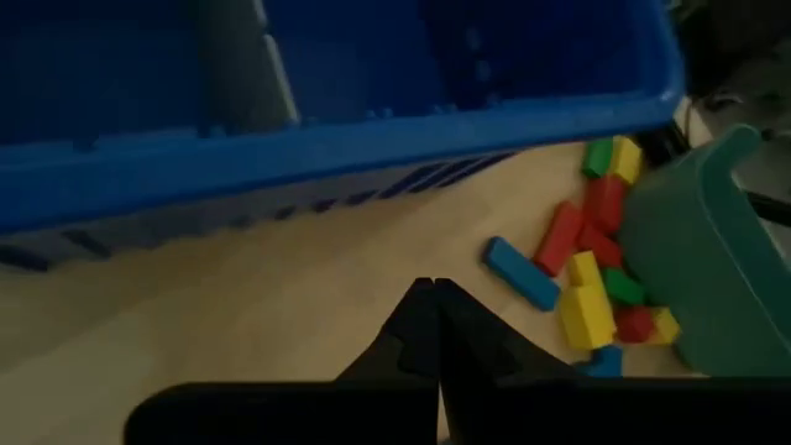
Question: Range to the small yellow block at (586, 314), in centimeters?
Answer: Approx. 37.3 cm.

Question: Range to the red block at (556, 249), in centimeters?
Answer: Approx. 38.3 cm.

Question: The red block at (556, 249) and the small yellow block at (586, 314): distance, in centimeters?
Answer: Approx. 6.6 cm.

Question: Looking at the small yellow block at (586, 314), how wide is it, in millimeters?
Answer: Approx. 49 mm.

